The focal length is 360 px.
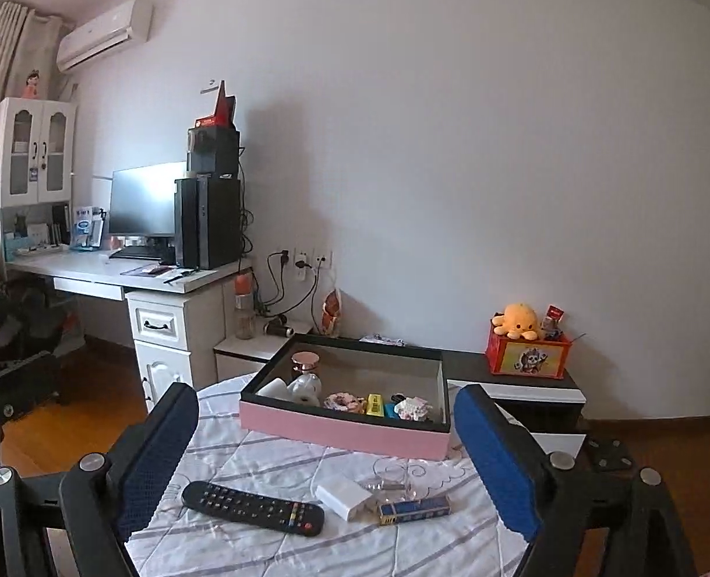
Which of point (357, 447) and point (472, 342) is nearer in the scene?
point (357, 447)

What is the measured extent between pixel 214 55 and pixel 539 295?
6.338 ft

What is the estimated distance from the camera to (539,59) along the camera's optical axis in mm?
1200

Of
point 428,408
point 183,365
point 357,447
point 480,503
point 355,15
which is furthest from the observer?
point 355,15

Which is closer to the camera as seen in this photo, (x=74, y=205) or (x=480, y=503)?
(x=480, y=503)

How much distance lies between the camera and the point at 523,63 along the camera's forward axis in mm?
1221

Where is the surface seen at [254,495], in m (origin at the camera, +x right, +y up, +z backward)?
(-0.101, -0.218, -0.321)

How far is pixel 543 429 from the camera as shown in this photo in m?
1.144

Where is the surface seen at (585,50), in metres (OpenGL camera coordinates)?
(1.099, 1.089, -1.133)

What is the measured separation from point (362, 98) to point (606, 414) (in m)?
1.927

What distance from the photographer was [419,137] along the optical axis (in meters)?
1.379

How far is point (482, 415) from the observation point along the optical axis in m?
0.097

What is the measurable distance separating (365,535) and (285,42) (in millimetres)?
1804

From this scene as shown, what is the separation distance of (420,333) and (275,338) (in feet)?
2.027

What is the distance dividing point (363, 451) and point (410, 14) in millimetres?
1679

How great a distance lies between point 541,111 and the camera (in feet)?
4.120

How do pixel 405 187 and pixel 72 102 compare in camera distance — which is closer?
pixel 405 187

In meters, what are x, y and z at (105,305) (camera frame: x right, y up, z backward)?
(-1.602, -0.109, -1.917)

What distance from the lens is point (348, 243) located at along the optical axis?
1.519 m

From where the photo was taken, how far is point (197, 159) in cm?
126.6

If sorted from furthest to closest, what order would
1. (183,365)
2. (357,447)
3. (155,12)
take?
(155,12) > (183,365) > (357,447)

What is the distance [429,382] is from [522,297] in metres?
1.012

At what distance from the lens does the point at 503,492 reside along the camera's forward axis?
0.256 feet
